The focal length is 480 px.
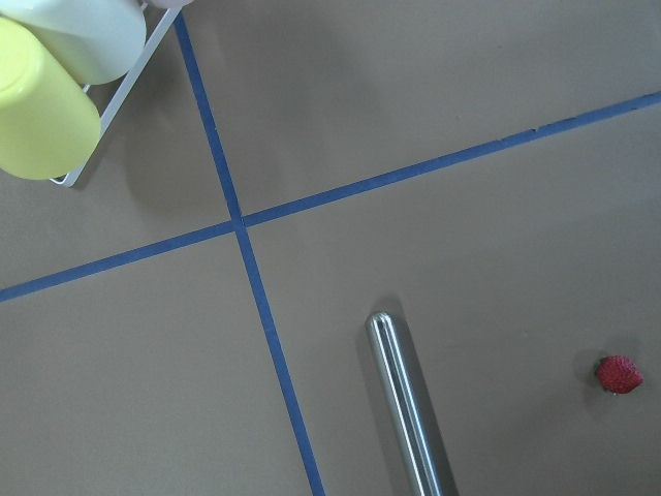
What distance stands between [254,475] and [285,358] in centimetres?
10.1

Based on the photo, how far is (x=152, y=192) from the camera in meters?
0.411

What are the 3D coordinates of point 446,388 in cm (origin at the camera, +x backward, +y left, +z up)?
(-40.3, -9.7, -11.5)

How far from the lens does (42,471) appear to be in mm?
400

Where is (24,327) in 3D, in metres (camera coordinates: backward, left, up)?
(-0.406, 0.260, -0.065)

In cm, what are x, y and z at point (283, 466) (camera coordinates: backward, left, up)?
(-40.1, 4.0, -18.0)

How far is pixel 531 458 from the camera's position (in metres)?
0.401

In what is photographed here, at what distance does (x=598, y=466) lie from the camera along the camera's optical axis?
40.0 cm

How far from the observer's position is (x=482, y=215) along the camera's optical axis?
1.345 ft

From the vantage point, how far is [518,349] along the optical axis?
1.327 ft

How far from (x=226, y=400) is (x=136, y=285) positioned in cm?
12.3

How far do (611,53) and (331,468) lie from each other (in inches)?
16.92

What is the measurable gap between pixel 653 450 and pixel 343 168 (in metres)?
0.352

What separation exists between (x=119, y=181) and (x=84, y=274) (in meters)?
0.084

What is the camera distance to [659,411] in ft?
1.320

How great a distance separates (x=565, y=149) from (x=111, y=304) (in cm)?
40.9

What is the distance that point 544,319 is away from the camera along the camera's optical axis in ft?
1.331

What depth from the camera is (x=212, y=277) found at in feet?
1.338
